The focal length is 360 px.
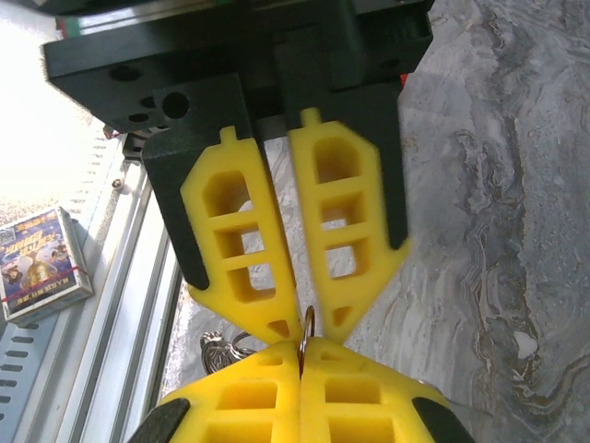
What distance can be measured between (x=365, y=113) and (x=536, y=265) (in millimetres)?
320

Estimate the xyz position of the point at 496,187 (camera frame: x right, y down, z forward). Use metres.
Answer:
(0.202, -0.034, 0.361)

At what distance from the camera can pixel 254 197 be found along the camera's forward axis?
0.09 metres

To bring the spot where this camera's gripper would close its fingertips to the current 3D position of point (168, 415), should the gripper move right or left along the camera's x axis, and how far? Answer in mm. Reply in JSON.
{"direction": "left", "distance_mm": 22}

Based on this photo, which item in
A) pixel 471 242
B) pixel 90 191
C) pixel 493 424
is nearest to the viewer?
pixel 493 424

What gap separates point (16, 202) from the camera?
350 millimetres

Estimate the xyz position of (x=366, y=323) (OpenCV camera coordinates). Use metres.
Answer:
(0.059, 0.085, 0.300)

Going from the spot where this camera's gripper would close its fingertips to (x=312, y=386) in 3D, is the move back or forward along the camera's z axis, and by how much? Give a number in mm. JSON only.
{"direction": "back", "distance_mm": 26}

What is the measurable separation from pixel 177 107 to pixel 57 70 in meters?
0.03

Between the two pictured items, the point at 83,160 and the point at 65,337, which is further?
the point at 83,160

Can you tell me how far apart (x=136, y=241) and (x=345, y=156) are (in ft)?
0.96

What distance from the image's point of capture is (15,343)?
29.0 centimetres

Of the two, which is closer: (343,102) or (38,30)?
(343,102)

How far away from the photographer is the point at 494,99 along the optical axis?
0.41 meters

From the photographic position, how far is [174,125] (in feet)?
0.28

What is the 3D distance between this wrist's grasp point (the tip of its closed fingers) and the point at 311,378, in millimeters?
24

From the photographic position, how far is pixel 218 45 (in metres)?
0.08

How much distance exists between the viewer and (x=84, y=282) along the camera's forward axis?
297mm

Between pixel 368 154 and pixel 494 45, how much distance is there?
488 millimetres

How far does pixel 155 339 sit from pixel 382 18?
0.28 m

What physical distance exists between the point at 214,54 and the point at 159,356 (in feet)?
0.88

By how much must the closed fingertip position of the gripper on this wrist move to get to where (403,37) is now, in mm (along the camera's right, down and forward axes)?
(28, -86, 4)

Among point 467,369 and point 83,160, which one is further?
point 83,160

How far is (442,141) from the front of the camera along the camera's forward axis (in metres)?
0.39

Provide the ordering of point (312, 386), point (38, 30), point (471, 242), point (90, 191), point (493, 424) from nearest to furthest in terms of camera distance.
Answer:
point (312, 386) → point (493, 424) → point (471, 242) → point (90, 191) → point (38, 30)

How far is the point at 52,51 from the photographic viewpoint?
0.07m

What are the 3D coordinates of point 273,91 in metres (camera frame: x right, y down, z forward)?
(-0.006, -0.037, 0.101)
